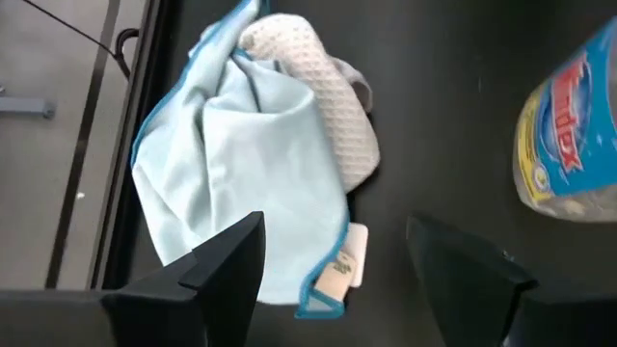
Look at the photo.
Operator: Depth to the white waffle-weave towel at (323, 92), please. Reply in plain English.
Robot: The white waffle-weave towel at (323, 92) sits 0.223 meters from the camera.
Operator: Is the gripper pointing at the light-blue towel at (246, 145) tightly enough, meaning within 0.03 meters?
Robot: Nope
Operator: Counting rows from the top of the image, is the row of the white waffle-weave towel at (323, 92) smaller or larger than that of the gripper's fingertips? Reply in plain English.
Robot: The row number is smaller for the white waffle-weave towel at (323, 92).
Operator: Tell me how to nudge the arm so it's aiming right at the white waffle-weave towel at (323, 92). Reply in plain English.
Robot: The sideways and vertical offset from the gripper's axis to the white waffle-weave towel at (323, 92) is 0.002 meters left and 0.036 meters up.
